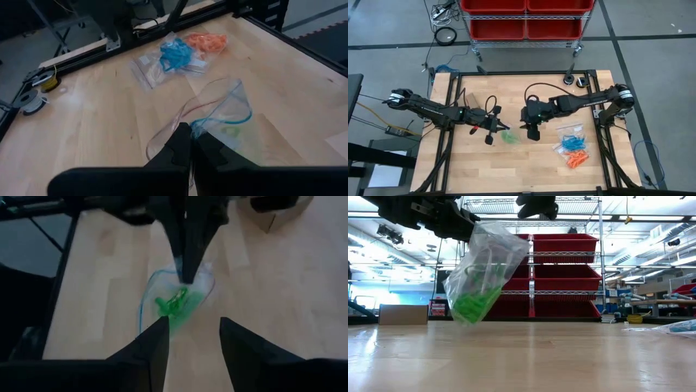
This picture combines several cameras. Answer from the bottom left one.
> Let me know the depth of the spot at pixel (281, 272). Tell me briefly.
34.5 cm or so.
> How far is the spot at pixel (246, 303) from where the picture was taken? Answer in a sentence.
It's roughly 33.0 cm from the lens.
> Is the spot at pixel (287, 233) or the spot at pixel (244, 336) the nearer one? Tell me briefly.
Should be the spot at pixel (244, 336).
> Estimate how far the spot at pixel (244, 336) lies from the spot at pixel (281, 272) in the physical scene. Answer in a sentence.
They're about 32.9 cm apart.
> How far does the spot at pixel (284, 238) lie from the point of view of this shot? Tell me briefly.
About 37.4 cm from the camera.
